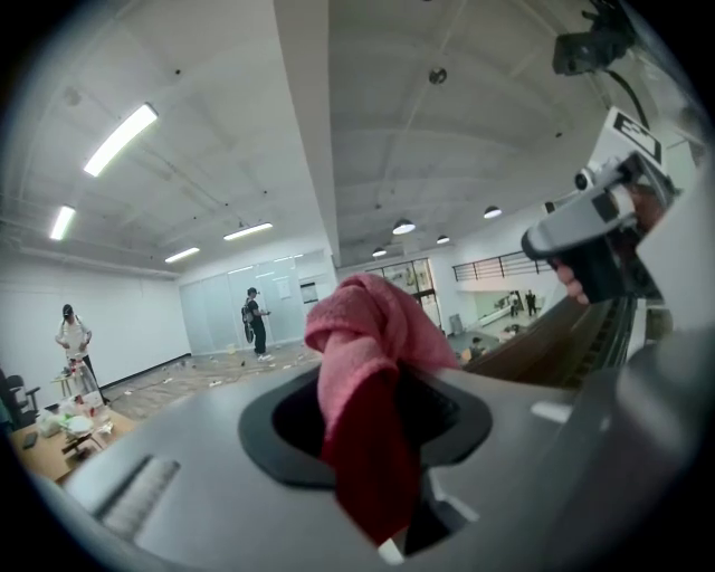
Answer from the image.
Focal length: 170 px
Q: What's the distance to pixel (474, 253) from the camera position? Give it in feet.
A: It's roughly 21.8 feet from the lens.
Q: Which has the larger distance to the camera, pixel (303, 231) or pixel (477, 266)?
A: That would be pixel (477, 266).
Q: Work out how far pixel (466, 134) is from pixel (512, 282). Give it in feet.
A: Around 16.8 feet, point to point.
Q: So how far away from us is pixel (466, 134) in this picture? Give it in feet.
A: 8.3 feet from the camera.
